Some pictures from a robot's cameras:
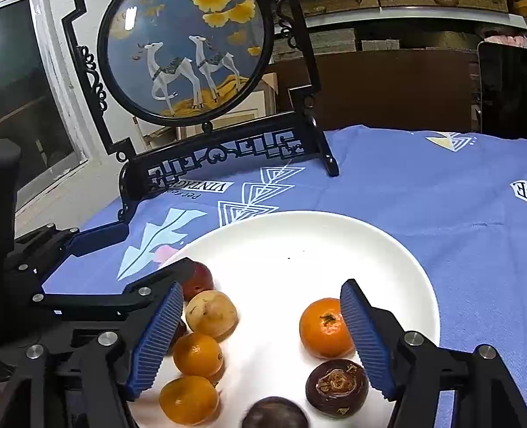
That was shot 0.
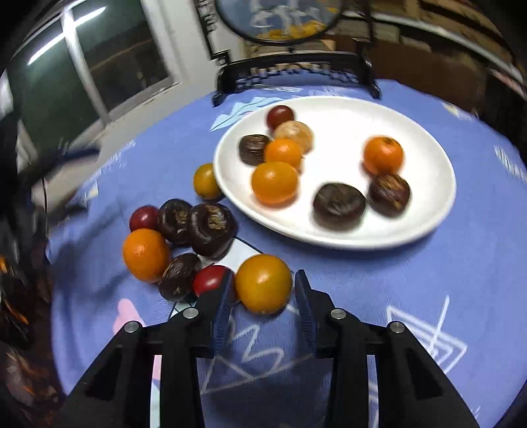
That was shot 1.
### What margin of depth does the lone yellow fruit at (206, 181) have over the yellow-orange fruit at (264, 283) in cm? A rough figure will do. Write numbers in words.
eight centimetres

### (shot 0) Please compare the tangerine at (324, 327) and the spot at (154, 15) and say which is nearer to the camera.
the tangerine at (324, 327)

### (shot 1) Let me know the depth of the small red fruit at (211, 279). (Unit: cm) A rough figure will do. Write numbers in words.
twelve centimetres

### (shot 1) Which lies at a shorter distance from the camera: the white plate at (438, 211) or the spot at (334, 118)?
the white plate at (438, 211)

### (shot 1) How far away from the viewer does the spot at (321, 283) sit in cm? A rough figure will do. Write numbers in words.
fourteen centimetres

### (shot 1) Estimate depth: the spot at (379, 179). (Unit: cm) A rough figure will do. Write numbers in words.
fifteen centimetres

